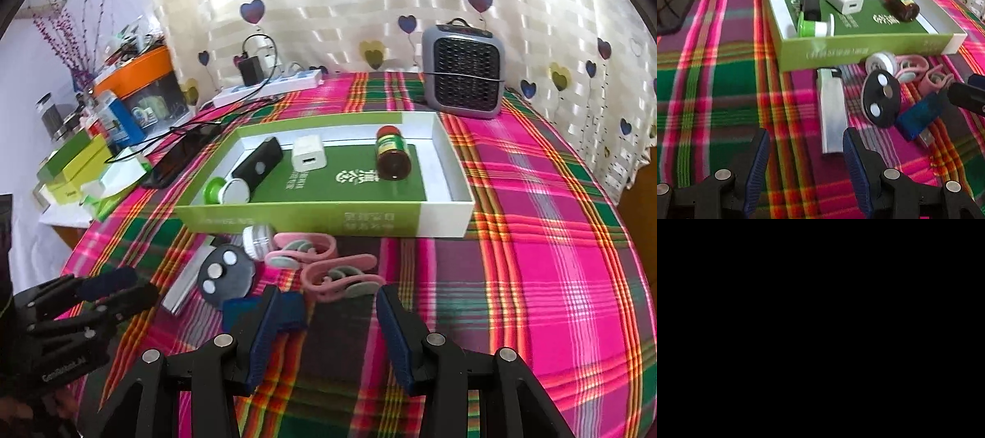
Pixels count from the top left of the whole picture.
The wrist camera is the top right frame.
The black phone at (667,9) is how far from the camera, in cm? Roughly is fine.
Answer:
Approximately 22 cm
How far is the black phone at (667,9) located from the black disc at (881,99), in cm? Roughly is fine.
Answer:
Approximately 26 cm
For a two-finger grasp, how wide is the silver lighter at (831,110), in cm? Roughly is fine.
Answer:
Approximately 2 cm
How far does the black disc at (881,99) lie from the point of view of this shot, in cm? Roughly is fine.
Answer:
Approximately 15 cm
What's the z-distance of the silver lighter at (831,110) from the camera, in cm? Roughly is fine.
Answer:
Approximately 15 cm
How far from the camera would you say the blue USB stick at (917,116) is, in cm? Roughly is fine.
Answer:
Approximately 15 cm
